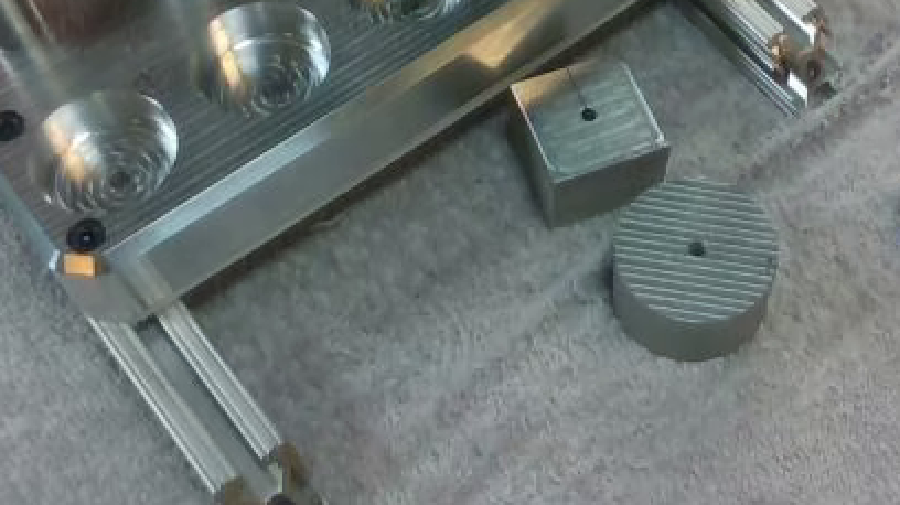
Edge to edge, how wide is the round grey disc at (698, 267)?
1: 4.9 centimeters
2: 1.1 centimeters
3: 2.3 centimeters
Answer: 1
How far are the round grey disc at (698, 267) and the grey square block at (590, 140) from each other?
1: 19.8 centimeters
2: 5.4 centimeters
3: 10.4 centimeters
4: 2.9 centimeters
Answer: 2
